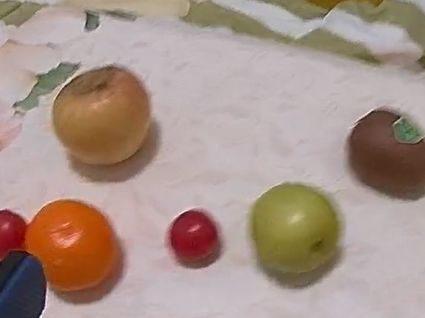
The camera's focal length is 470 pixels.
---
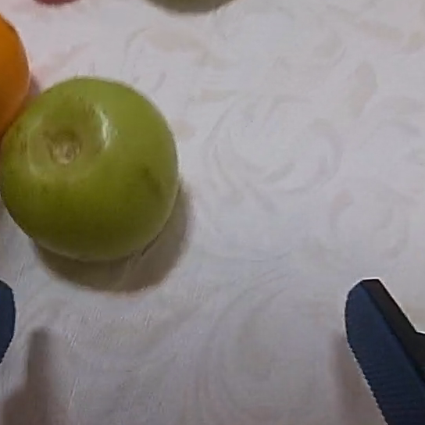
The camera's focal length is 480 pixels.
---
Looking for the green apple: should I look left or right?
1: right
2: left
2
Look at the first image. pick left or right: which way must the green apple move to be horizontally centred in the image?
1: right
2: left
2
